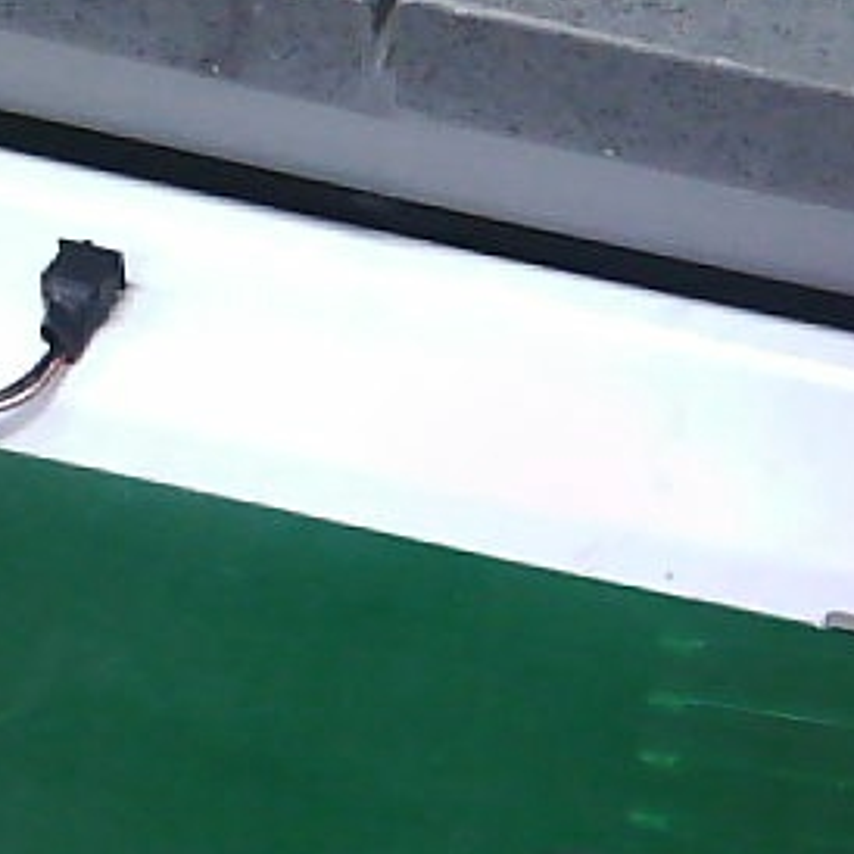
Query: Tell me how wide the small black connector near x=82, y=282 is. [cm]
Result: Approximately 2.3 cm.
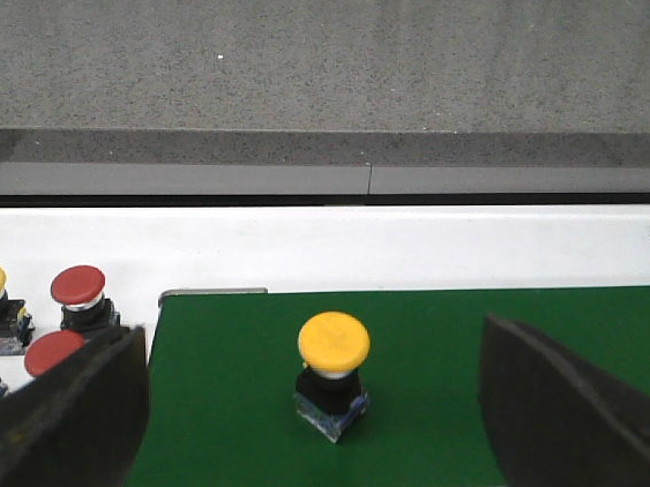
Query: Tell me how wide the red button near x=79, y=283 is. [cm]
Result: Approximately 3.6 cm.
